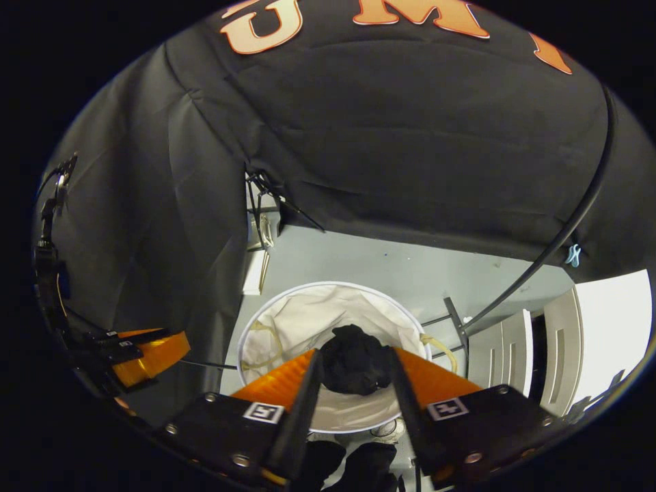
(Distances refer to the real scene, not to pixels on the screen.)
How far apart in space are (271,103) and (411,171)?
1.865ft

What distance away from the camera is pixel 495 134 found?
0.413 m

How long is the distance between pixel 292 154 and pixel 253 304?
2.665ft

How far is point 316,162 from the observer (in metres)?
0.776

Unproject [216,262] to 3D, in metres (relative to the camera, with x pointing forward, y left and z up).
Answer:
(0.968, 0.552, -0.089)

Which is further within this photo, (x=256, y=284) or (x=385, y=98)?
(x=256, y=284)

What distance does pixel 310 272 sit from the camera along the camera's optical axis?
1.046 m

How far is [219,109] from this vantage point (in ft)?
2.058

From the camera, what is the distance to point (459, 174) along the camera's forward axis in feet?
1.969

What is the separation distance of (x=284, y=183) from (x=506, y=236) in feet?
3.417

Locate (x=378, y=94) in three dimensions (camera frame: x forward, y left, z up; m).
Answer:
(0.465, -0.129, 0.493)

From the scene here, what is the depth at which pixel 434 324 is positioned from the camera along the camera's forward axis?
0.792 metres

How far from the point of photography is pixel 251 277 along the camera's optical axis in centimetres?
108.5

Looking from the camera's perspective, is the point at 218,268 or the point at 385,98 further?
the point at 218,268

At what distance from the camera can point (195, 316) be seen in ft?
2.833

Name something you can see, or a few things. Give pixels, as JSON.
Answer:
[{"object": "white round laundry hamper", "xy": [307, 314]}, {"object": "white cabinet", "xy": [553, 342]}, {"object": "thin black rack rail", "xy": [553, 249]}, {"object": "crumpled black garment", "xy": [354, 366]}]

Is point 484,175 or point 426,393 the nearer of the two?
point 426,393

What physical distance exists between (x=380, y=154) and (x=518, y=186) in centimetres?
52.0
